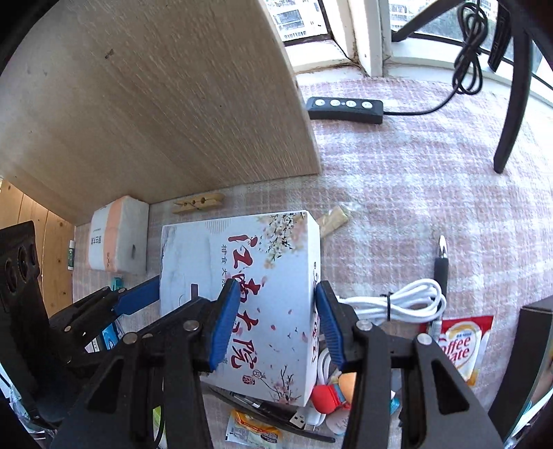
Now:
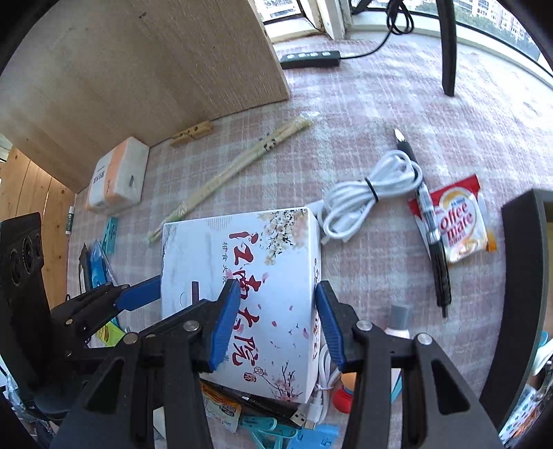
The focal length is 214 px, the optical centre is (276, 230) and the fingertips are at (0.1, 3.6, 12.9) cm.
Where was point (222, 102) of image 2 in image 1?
[233, 170]
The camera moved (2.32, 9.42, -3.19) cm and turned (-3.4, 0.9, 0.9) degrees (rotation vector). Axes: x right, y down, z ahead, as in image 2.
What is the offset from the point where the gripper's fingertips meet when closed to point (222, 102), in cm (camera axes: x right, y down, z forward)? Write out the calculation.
In image 1: (233, 170)
Lens distortion: too large to triangulate
Estimated depth ≈ 23.3 cm
Right of the camera ≈ -7.0 cm
Down from the camera ≈ -16.5 cm
From the fingertips = (right, down, depth) − fingertips = (-7.0, -16.5, 23.3) − (0.1, 3.6, 12.9) = (-7.1, -20.1, 10.4) cm
If I closed now, would that point be between the fingertips? no
